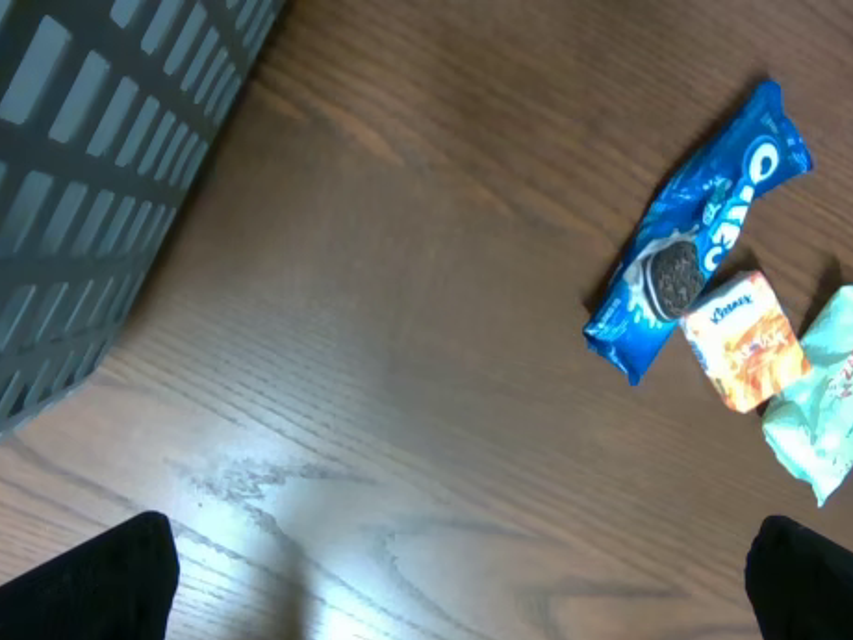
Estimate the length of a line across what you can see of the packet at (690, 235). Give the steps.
Real size ≈ 17.4 cm
Edge pixels: (597, 351), (786, 117)
Size in pixels = sqrt((786 - 597)^2 + (351 - 117)^2) = 301 px
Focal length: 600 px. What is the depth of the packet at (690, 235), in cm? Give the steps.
Distance from the camera = focal length * real size / size in pixels = 600 * 17.4 / 301 = 34.7 cm
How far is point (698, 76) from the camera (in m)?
0.37
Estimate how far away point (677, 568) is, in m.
0.40
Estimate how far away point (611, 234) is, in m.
0.38
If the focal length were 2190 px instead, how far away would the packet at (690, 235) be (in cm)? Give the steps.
Distance from the camera = focal length * real size / size in pixels = 2190 * 17.4 / 301 = 126.6 cm
